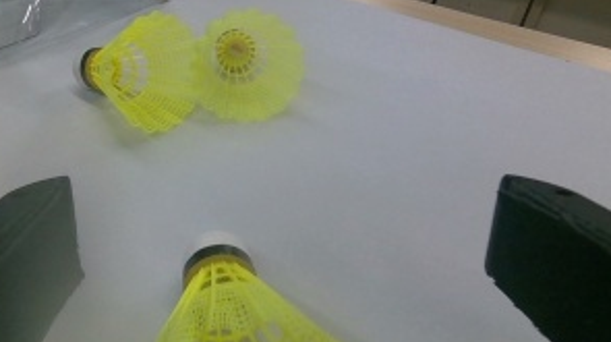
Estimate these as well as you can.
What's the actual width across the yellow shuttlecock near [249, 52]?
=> 61 millimetres
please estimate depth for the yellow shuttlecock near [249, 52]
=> 255 millimetres
